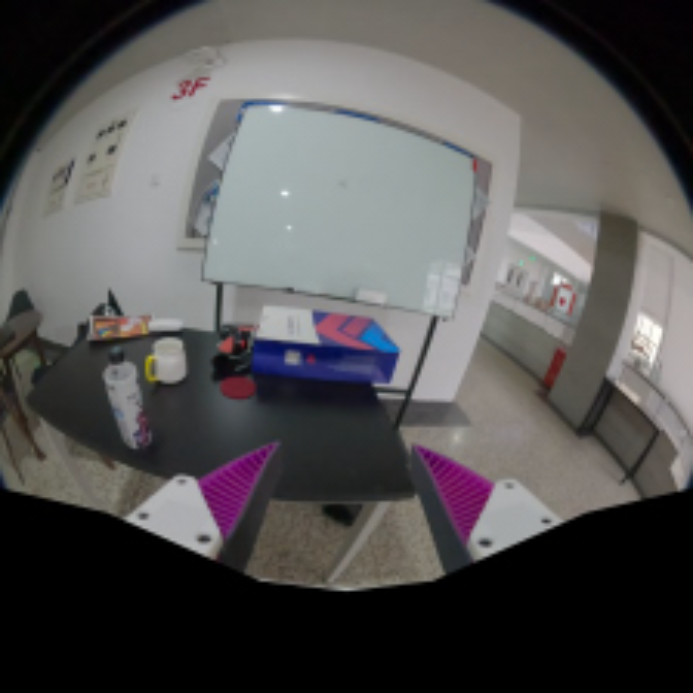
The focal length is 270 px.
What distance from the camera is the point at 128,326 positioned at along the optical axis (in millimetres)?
731

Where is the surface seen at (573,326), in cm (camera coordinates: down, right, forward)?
(-28.6, 336.7, 292.0)

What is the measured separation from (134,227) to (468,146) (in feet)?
7.538

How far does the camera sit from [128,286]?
4.464 ft

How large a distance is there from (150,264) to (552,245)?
16.551 ft

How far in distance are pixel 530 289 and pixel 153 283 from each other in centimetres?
499.5

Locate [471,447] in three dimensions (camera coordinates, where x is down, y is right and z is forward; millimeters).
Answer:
(755, 929, 1765)

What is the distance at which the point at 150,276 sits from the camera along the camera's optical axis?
4.516 ft

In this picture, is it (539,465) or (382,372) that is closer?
(382,372)

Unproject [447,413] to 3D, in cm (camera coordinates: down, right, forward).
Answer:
(57.2, 84.9, 214.4)

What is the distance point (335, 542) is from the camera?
3.244 feet

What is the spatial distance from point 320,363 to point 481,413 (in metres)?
2.074

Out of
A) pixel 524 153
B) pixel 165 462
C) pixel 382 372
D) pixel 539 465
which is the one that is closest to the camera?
pixel 165 462

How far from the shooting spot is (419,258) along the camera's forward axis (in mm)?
1187

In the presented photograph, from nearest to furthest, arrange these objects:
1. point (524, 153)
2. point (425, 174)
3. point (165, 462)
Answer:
point (165, 462) < point (425, 174) < point (524, 153)

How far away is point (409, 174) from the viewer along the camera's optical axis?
3.460 feet

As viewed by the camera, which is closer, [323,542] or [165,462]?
[165,462]

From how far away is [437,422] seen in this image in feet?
6.521

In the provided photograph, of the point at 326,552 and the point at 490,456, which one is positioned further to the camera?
the point at 490,456

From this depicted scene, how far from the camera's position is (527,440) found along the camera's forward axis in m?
1.914

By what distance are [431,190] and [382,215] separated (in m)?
0.295

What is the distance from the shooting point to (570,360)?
96.71 inches

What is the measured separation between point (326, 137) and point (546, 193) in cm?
356.2
